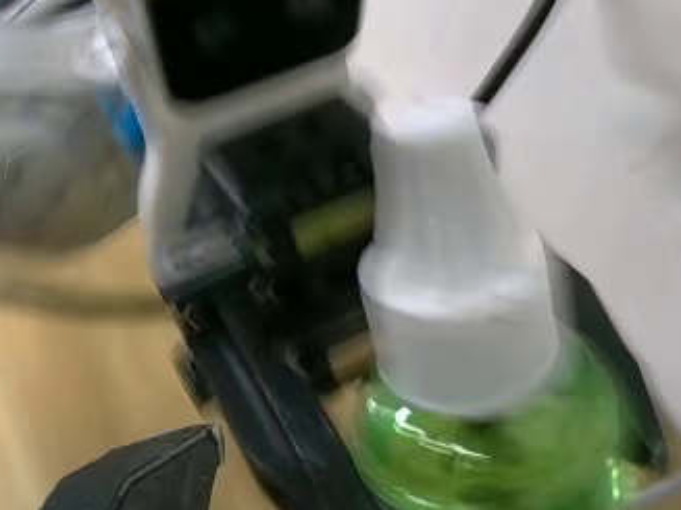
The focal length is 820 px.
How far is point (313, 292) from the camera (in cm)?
17.6
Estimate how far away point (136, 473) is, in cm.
8.2
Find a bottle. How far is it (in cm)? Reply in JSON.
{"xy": [486, 434], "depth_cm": 12.9}
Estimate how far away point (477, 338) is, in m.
0.12
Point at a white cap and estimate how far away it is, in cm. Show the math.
Position in the image: (455, 277)
Edge pixels: (421, 98), (479, 415)
Apparent size = √((479 − 421)² + (415 − 98)²) = 322 px
Real size ≈ 4.8 cm
Depth = focal length × real size ÷ apparent size = 820 × 4.8 ÷ 322 = 12.2 cm
